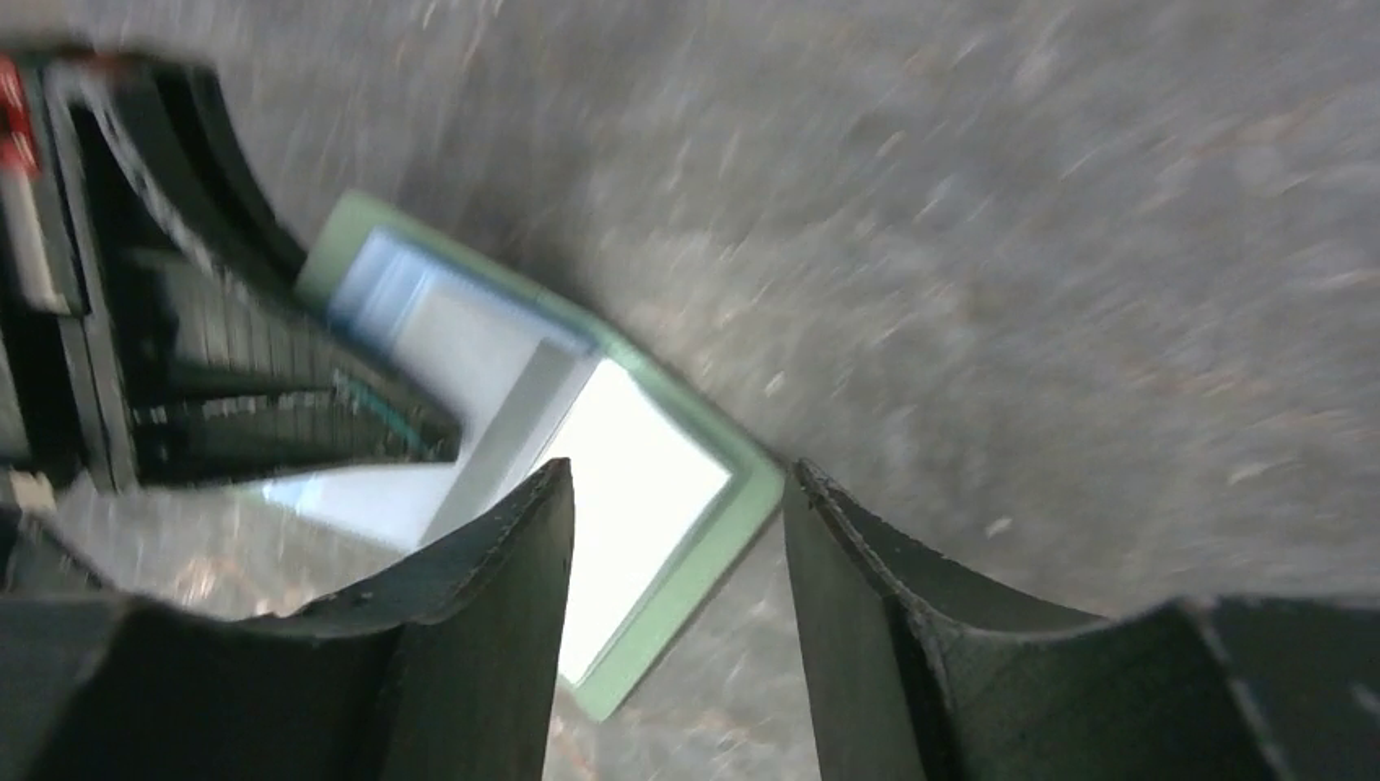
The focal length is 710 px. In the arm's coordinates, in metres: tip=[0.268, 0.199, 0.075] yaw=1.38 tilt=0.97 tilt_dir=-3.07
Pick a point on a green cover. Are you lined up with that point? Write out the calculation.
Green cover: pixel (721, 536)
Where the gripper would land if it went straight down: (757, 455)
Error right in the image ~ -0.012 m
Error up in the image ~ -0.025 m
Image right, in the arm's axes = (cos(yaw), sin(yaw)) = (cos(1.38), sin(1.38)) = (0.190, 0.982)
Image up, in the arm's axes = (-sin(yaw), cos(yaw)) = (-0.982, 0.190)
Move = error right * image right + error up * image up = -0.012 * (0.190, 0.982) + (-0.025) * (-0.982, 0.190) = (0.022, -0.017) m
Target = tip + move = (0.268, 0.199) + (0.022, -0.017) = (0.290, 0.182) m
Length of the move = sqrt(0.022**2 + (-0.017)**2) = 0.028 m
Lined up (within 0.02 m)? 0.028 >= 0.02, so no
